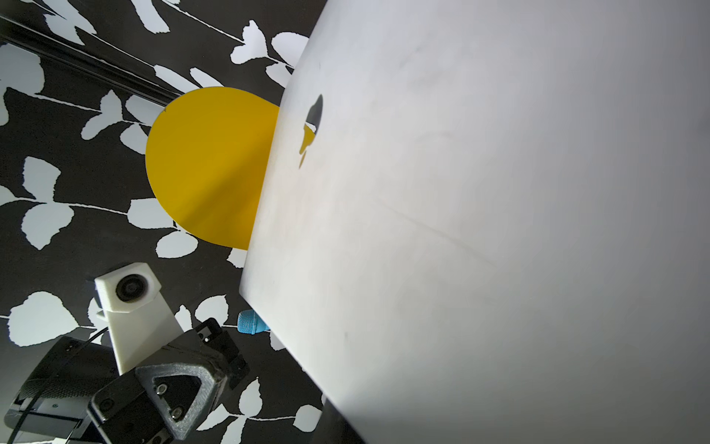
1. I need the depth offset of the point at (84, 79) relative to the point at (579, 66), please. Give it in millimetres. A rough figure will do.
504 mm
2. is the point at (328, 191) further away than 52 mm from cam
yep
3. Give me the range from the camera to the point at (396, 139). Give it in millimetres. A rough figure will do.
70 mm
4. Camera-to-point at (510, 30) range (millimetres)? A rough figure will do.
49 mm
5. The point at (497, 160): less than 77 mm from camera?
yep
6. Is the point at (488, 131) at less than 90 mm from the camera?
yep
